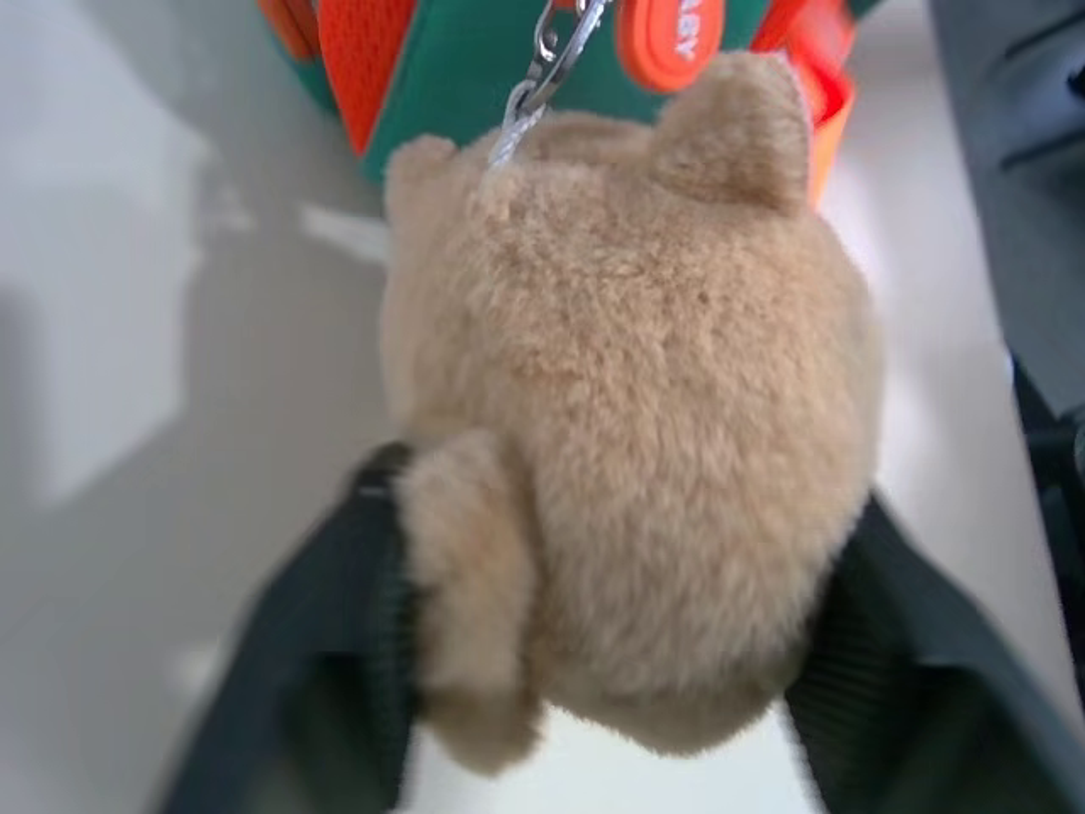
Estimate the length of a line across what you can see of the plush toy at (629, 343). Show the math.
Actual size ≈ 8.0 cm
Edge pixels: (604, 117), (677, 754)
Size in pixels = sqrt((677 - 604)^2 + (754 - 117)^2) = 641 px
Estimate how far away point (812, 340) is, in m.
0.07
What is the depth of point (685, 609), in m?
0.06
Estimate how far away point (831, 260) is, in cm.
7.6
